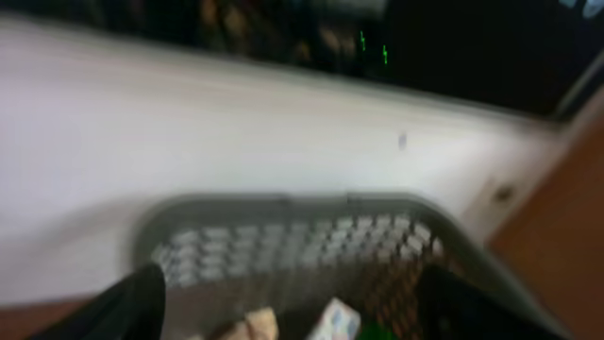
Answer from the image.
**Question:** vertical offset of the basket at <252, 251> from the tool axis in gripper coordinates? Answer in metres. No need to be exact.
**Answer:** down: 0.20 m

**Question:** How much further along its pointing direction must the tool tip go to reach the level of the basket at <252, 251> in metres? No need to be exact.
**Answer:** 0.24 m

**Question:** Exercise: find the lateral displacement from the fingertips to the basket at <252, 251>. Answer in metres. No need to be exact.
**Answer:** left: 0.07 m

